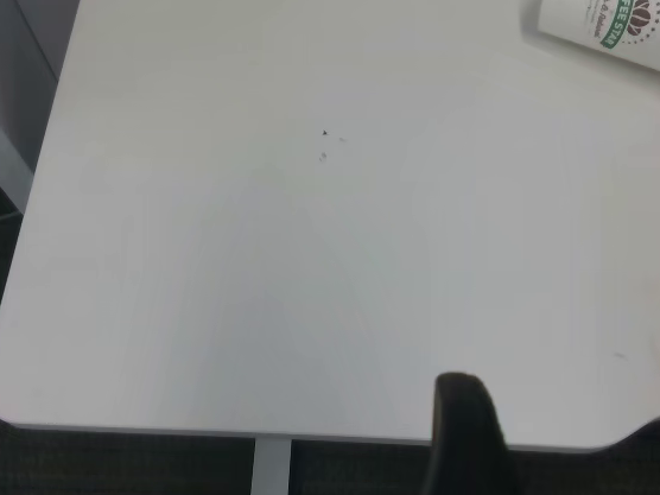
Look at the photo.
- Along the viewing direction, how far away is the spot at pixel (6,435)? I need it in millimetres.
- It's roughly 1243 millimetres from the lens.
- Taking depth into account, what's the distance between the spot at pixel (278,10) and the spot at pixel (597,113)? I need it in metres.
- 0.280 metres
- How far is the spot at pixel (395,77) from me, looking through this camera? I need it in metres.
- About 0.599 metres.
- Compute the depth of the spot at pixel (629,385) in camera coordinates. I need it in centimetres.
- Estimated at 47.8 centimetres.
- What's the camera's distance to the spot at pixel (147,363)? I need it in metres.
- 0.492 metres or so.
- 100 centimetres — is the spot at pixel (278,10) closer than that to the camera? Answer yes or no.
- Yes.
